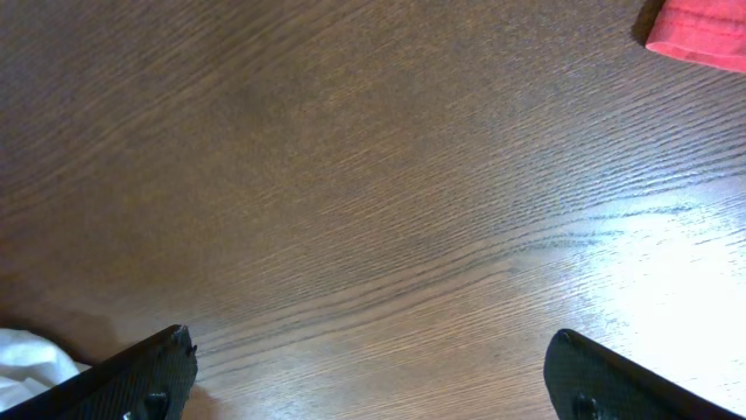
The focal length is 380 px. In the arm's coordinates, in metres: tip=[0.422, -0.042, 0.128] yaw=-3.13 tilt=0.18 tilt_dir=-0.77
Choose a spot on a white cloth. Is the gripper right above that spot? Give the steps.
White cloth: pixel (37, 366)
Going straight down, the gripper lands at: (401, 201)
Error right in the image ≈ -0.295 m
Error up in the image ≈ -0.155 m
Image right, in the arm's axes = (cos(yaw), sin(yaw)) = (cos(-3.13), sin(-3.13)) = (-1.000, -0.012)
Image up, in the arm's axes = (-sin(yaw), cos(yaw)) = (0.012, -1.000)
Move = error right · image right + error up · image up = -0.295 · (-1.000, -0.012) + (-0.155) · (0.012, -1.000) = (0.293, 0.159) m
New position = tip + move = (0.422, -0.042) + (0.293, 0.159) = (0.715, 0.117) m
Length of the move = √(0.293² + 0.159²) = 0.333 m
Lined up (within 0.02 m)? 0.333 ≥ 0.02, so no
